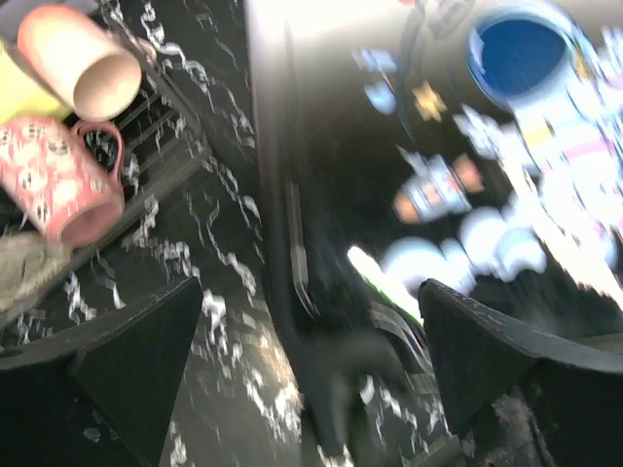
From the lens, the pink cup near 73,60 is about 37.6cm away.
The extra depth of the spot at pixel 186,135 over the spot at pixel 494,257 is 24.0cm.
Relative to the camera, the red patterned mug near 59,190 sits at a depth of 37.1cm.
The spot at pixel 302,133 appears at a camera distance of 24.5cm.
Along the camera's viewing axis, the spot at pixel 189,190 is 47.0cm out.
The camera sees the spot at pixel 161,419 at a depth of 11.4cm.
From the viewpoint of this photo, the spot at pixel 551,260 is 23.7cm away.
